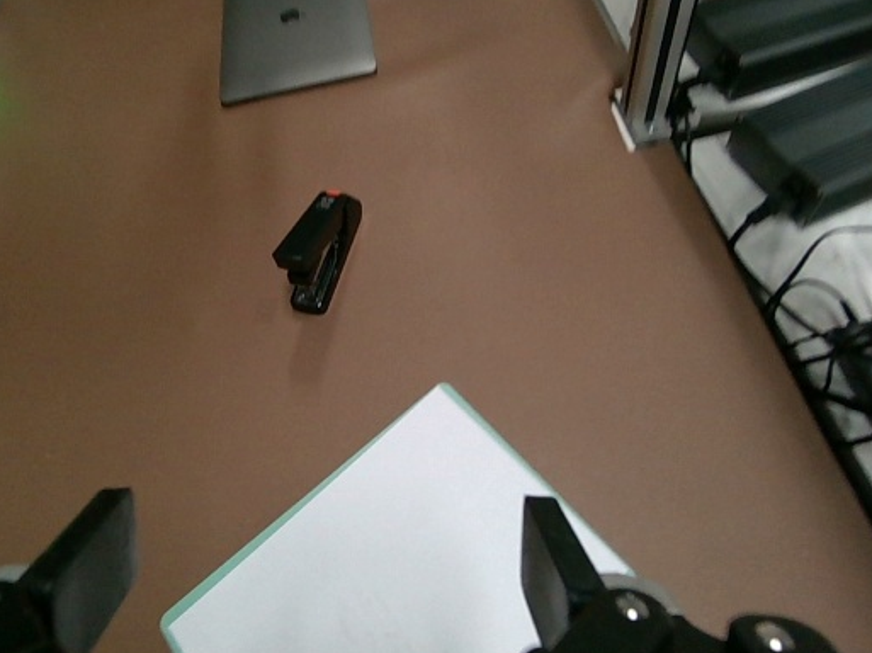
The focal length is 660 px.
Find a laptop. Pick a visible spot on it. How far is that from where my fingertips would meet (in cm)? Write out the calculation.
Where the fingertips would meet: pixel (334, 509), depth ≈ 16.4 cm
Laptop: pixel (296, 21), depth ≈ 93.7 cm
Forward = object depth - fingertip depth = 93.7 - 16.4 = 77.3 cm
Right of the fingertips ≈ -10.5 cm
Down from the fingertips ≈ -41.5 cm
Distance = sqrt(forward^2 + right^2 + down^2) = sqrt(77.3^2 + (-10.5)^2 + (-41.5)^2) = 88.4 cm
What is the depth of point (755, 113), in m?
0.655
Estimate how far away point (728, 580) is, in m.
0.480
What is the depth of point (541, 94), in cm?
79.0
